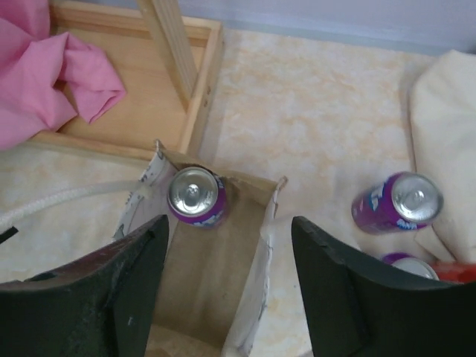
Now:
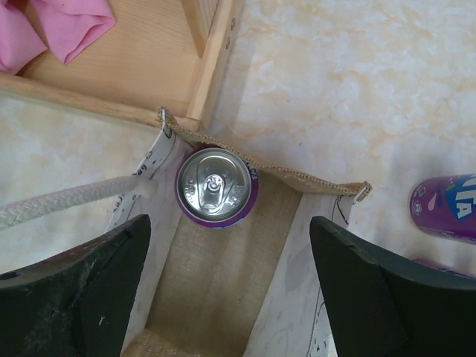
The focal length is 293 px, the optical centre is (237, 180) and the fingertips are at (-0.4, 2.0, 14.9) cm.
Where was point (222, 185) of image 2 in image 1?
[198, 191]
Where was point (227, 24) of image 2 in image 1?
[204, 90]
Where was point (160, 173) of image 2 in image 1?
[156, 186]
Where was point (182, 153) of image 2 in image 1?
[171, 174]
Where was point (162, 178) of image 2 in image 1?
[158, 191]
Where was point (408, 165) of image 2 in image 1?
[348, 182]
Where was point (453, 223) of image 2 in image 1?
[374, 217]
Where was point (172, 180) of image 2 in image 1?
[165, 193]
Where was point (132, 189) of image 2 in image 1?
[138, 189]
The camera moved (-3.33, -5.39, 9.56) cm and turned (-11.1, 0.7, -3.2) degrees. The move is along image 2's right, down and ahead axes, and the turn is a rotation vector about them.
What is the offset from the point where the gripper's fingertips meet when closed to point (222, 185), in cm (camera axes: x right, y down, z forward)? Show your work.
In image 1: (198, 191)
Lens distortion: small
Without the rotation = (198, 191) rotated by (11.1, -0.7, 3.2) degrees = (195, 132)
Shift in y = 132 − 185 = -53 px
Pixels from centre = 132 − 180 = -48 px
Depth = (focal length × move down − pixels from centre × move ahead) ÷ shift = (293 × (-5.39) − (-48) × 9.56) ÷ (-53) = (-1579.27 − (-458.88)) ÷ (-53) = -1120.39 ÷ (-53) = 21.1 cm
Right of the camera = (x − centre x) × depth ÷ focal length = (222 − 237) × 21.1 ÷ 293 = -1.1 cm
Down from the camera = (y − centre y) × depth ÷ focal length = (185 − 180) × 21.1 ÷ 293 = 0.4 cm
Offset = (right, down, depth) − fingertips = (-1.1, 0.4, 21.1) − (-0.4, 2.0, 14.9) = (-0.7, -1.6, 6.2) cm
Between the fingers? no
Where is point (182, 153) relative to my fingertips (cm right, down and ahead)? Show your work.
In image 1: (171, 174)
Lens distortion: small
Without the rotation = (171, 174) rotated by (11.1, -0.7, 3.2) degrees = (168, 112)
Shift in y = 112 − 153 = -41 px
Pixels from centre = 112 − 180 = -68 px
Depth = (focal length × move down − pixels from centre × move ahead) ÷ shift = (293 × (-5.39) − (-68) × 9.56) ÷ (-41) = (-1579.27 − (-650.08)) ÷ (-41) = -929.19 ÷ (-41) = 22.7 cm
Right of the camera = (x − centre x) × depth ÷ focal length = (182 − 237) × 22.7 ÷ 293 = -4.3 cm
Down from the camera = (y − centre y) × depth ÷ focal length = (153 − 180) × 22.7 ÷ 293 = -2.1 cm
Offset = (right, down, depth) − fingertips = (-4.3, -2.1, 22.7) − (-0.4, 2.0, 14.9) = (-3.9, -4.1, 7.8) cm
Between the fingers? no
